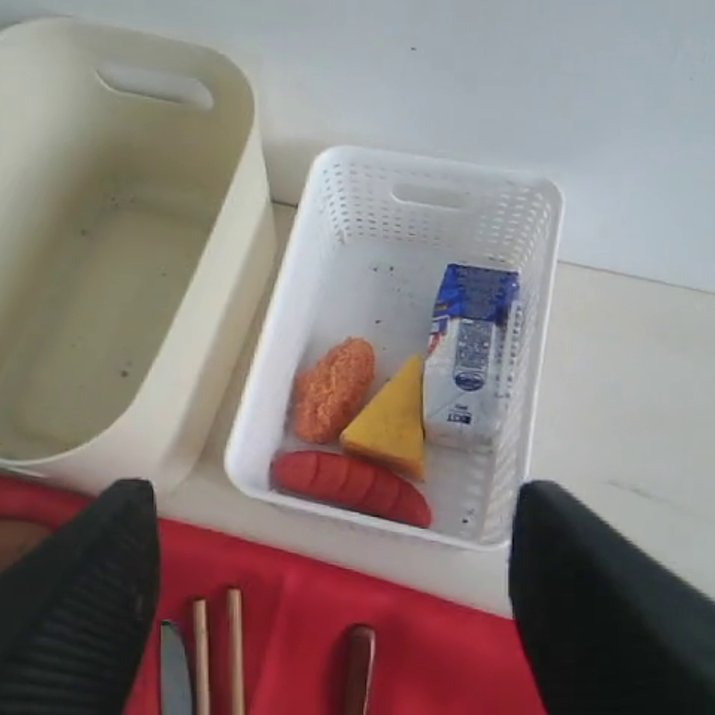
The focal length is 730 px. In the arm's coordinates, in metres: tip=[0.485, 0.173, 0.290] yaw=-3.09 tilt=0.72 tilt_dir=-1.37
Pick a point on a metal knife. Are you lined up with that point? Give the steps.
Metal knife: pixel (175, 666)
Going straight down, the gripper lands at: (391, 582)
Offset right in the picture ≈ -0.120 m
Offset up in the picture ≈ -0.045 m
Picture right, in the arm's axes = (cos(yaw), sin(yaw)) = (cos(-3.09), sin(-3.09)) = (-0.999, -0.052)
Picture up, in the arm's axes = (-sin(yaw), cos(yaw)) = (0.052, -0.999)
Move = offset right · picture right + offset up · picture up = -0.120 · (-0.999, -0.052) + (-0.045) · (0.052, -0.999) = (0.118, 0.051) m
Target = tip + move = (0.485, 0.173) + (0.118, 0.051) = (0.603, 0.224) m
Length of the move = √(0.118² + 0.051²) = 0.129 m
Lined up (within 0.02 m)? 0.129 ≥ 0.02, so no
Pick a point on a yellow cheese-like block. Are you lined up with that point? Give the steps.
Yellow cheese-like block: pixel (386, 432)
Going straight down, the gripper lands at: (391, 582)
Offset right in the picture ≈ -0.001 m
Offset up in the picture ≈ 0.080 m
Picture right, in the arm's axes = (cos(yaw), sin(yaw)) = (cos(-3.09), sin(-3.09)) = (-0.999, -0.052)
Picture up, in the arm's axes = (-sin(yaw), cos(yaw)) = (0.052, -0.999)
Move = offset right · picture right + offset up · picture up = -0.001 · (-0.999, -0.052) + 0.080 · (0.052, -0.999) = (0.005, -0.080) m
Target = tip + move = (0.485, 0.173) + (0.005, -0.080) = (0.490, 0.093) m
Length of the move = √(0.005² + (-0.080)²) = 0.080 m
Lined up (within 0.02 m)? 0.080 ≥ 0.02, so no
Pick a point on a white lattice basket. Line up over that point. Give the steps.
White lattice basket: pixel (383, 219)
Going straight down, the gripper lands at: (391, 582)
Offset right in the picture ≈ -0.001 m
Offset up in the picture ≈ 0.226 m
Picture right, in the arm's axes = (cos(yaw), sin(yaw)) = (cos(-3.09), sin(-3.09)) = (-0.999, -0.052)
Picture up, in the arm's axes = (-sin(yaw), cos(yaw)) = (0.052, -0.999)
Move = offset right · picture right + offset up · picture up = -0.001 · (-0.999, -0.052) + 0.226 · (0.052, -0.999) = (0.013, -0.226) m
Target = tip + move = (0.485, 0.173) + (0.013, -0.226) = (0.498, -0.053) m
Length of the move = √(0.013² + (-0.226)²) = 0.226 m
Lined up before moving (within 0.02 m)? 0.226 ≥ 0.02, so no
